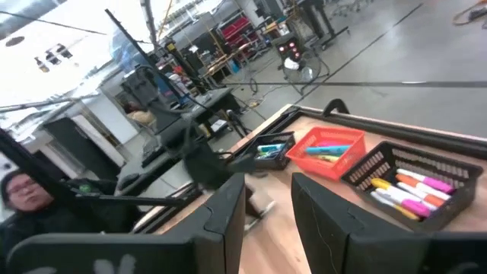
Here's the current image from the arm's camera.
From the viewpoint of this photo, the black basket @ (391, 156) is 43.1cm away.
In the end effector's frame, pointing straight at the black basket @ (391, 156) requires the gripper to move down.
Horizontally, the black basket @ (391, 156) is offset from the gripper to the right.
